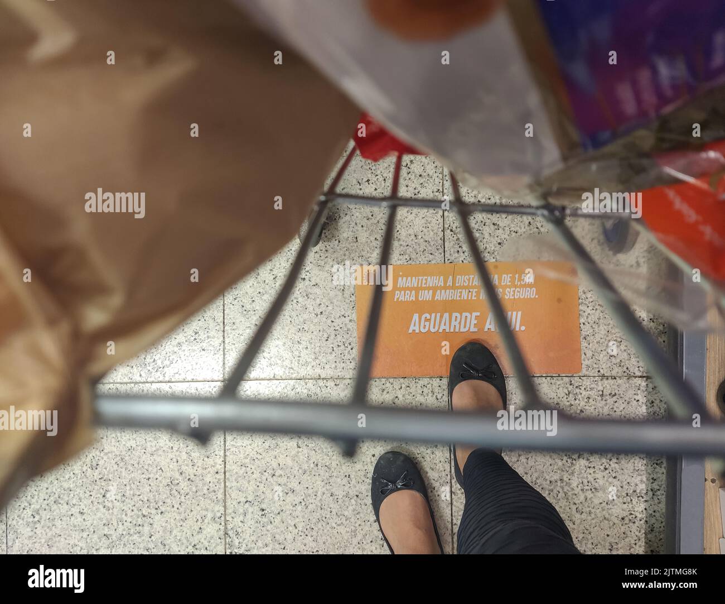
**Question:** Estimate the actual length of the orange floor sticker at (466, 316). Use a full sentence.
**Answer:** Measured end to end, the orange floor sticker at (466, 316) is approximately 0.379 meters.

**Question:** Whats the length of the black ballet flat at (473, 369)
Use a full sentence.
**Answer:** From one end to the other, the black ballet flat at (473, 369) is roughly 0.255 meters.

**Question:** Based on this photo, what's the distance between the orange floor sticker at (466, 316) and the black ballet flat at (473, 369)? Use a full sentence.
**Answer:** The black ballet flat at (473, 369) lies at a distance from the orange floor sticker at (466, 316) of about 0.096 meters.

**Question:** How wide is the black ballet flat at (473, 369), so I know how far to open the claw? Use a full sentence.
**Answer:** The width across the black ballet flat at (473, 369) works out to 0.101 meters.

